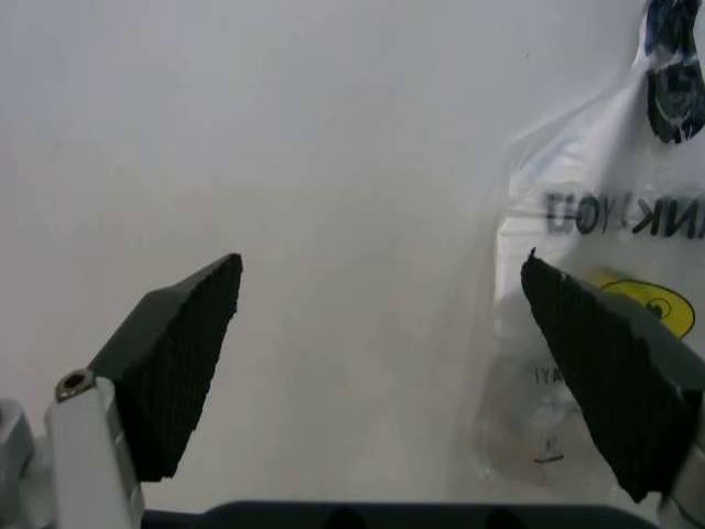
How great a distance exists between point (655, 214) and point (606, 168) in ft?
0.224

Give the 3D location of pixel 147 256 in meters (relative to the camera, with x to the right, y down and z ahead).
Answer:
(-0.235, -0.010, 0.410)

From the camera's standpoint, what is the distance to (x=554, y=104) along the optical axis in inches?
14.92

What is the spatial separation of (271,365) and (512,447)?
0.294 meters

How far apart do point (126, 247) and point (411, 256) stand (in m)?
0.329

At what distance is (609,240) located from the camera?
39.0 centimetres

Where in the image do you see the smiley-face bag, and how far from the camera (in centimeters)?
(595, 254), 38.9 centimeters

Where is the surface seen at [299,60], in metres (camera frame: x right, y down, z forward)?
(-0.053, -0.158, 0.363)

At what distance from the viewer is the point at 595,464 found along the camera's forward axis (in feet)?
1.378

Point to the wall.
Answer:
(329, 166)

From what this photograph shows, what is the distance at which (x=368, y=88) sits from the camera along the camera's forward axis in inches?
14.62

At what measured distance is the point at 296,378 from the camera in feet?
1.496

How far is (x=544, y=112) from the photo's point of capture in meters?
0.382

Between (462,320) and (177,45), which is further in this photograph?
(462,320)

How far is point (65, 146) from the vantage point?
37.8 cm

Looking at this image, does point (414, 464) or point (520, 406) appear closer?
point (520, 406)

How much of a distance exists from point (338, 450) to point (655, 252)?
411 millimetres

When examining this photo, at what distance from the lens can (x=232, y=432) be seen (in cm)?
47.4

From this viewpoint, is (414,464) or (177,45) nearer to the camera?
(177,45)
